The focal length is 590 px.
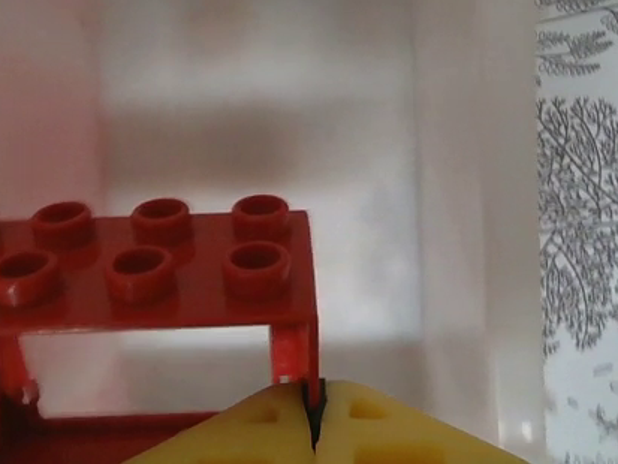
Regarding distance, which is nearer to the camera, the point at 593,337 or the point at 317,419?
the point at 317,419

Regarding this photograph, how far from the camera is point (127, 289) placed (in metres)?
0.075

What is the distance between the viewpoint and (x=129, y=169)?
185 mm

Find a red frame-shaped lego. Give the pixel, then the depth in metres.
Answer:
[108,267], 0.076 metres

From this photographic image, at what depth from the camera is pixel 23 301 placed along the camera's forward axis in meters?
0.076

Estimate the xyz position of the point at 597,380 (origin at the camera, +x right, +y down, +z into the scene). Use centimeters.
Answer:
(9.3, 4.8, 19.1)

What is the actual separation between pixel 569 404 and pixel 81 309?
16.9cm

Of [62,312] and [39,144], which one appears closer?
[62,312]

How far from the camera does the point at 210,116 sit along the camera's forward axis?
18.1cm

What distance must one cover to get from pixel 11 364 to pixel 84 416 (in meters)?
0.018

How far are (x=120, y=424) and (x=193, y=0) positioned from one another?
12.3cm

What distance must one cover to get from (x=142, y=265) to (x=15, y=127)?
0.271 feet

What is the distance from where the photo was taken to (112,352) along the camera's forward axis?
0.193m

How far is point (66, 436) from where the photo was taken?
0.381 feet

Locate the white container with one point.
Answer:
(451,132)

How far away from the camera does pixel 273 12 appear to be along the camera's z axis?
6.90 inches

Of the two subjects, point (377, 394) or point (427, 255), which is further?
point (427, 255)

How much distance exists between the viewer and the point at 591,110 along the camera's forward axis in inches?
6.98

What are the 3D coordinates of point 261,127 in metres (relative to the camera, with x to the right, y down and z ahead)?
(-0.015, -0.033, 0.181)
